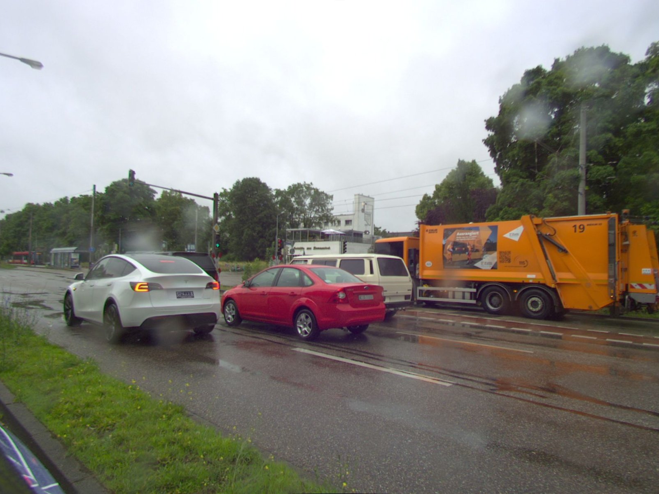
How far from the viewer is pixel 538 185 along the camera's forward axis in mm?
28488

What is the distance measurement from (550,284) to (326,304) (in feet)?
29.6

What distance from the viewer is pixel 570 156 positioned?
25338 mm

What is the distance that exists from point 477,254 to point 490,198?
31.8 metres

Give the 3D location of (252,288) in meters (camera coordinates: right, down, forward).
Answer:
(-1.73, 0.91, 9.34)

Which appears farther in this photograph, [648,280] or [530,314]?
[530,314]

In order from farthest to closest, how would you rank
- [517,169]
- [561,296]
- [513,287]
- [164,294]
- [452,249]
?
1. [517,169]
2. [452,249]
3. [513,287]
4. [561,296]
5. [164,294]

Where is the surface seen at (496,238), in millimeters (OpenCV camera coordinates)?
(5805, -289, 14082)

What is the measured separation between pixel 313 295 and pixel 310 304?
0.17 metres

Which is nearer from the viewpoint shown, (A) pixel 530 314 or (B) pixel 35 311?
(B) pixel 35 311

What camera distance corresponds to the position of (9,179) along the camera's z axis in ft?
148

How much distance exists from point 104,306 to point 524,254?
12030 millimetres

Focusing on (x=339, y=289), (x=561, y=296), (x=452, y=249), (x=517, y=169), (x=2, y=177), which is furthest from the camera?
(x=2, y=177)

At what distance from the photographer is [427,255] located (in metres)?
16.0

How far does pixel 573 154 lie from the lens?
2536 centimetres

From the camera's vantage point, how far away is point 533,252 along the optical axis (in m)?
13.2

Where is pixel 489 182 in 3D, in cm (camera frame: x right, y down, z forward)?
(2360, -922, 5986)

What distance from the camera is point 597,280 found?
471 inches

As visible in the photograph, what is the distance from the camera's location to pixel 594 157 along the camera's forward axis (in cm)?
2464

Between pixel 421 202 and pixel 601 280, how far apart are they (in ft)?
169

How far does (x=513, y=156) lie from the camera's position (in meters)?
29.5

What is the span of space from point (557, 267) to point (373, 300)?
7882 millimetres

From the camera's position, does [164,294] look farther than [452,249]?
No
